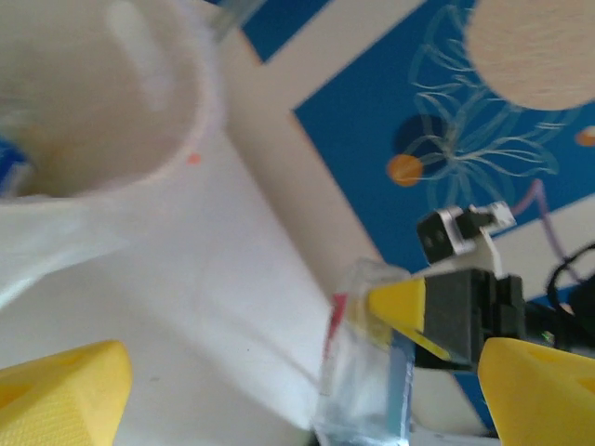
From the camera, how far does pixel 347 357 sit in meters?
0.24

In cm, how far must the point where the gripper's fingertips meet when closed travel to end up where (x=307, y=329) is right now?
59.7

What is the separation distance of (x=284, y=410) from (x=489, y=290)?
1.330 ft

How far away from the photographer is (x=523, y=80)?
0.57 m

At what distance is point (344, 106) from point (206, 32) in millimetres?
487

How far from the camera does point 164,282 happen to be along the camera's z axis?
48.8 cm

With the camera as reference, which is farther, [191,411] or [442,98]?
[442,98]

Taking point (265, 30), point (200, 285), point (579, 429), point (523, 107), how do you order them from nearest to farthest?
1. point (579, 429)
2. point (200, 285)
3. point (523, 107)
4. point (265, 30)

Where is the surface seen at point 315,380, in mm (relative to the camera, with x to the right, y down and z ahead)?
(30, 269, 621)

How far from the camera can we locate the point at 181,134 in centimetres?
19.7

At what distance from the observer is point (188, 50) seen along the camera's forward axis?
0.24 meters

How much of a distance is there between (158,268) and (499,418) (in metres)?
0.47

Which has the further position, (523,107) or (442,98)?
(442,98)

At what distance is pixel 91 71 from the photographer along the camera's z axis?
0.28 m

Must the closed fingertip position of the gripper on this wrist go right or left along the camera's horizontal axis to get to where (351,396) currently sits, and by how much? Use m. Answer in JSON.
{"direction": "right", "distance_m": 0.032}

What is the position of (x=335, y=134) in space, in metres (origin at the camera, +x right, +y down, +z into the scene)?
(0.074, -0.176, 0.729)

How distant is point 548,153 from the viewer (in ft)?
1.91

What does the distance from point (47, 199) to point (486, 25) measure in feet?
2.20

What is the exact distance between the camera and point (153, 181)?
0.16m

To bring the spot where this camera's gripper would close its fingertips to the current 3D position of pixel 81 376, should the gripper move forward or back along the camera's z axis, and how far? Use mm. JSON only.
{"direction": "back", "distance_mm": 18}

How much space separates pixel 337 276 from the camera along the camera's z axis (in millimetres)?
803

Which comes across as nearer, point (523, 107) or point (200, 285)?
point (200, 285)

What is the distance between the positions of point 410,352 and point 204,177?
0.51 meters

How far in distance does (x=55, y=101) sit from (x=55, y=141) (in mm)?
34

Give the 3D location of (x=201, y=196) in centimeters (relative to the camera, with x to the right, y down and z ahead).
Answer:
(-16.4, -4.4, 62.2)

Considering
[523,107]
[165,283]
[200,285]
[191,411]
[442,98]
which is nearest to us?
[191,411]

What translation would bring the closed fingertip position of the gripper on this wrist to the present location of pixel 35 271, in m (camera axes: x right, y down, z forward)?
(-0.107, -0.015, 0.051)
